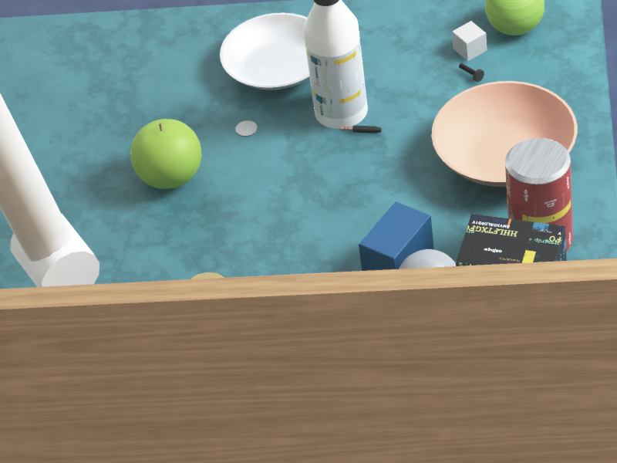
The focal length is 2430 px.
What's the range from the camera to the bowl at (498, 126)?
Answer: 2.7 m
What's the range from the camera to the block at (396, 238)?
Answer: 2.5 m
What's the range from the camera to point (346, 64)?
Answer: 2.6 m
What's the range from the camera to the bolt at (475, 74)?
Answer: 2.7 m
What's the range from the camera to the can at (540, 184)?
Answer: 2.4 m
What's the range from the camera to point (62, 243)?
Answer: 2.4 m
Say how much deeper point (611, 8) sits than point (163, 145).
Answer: 1.5 m
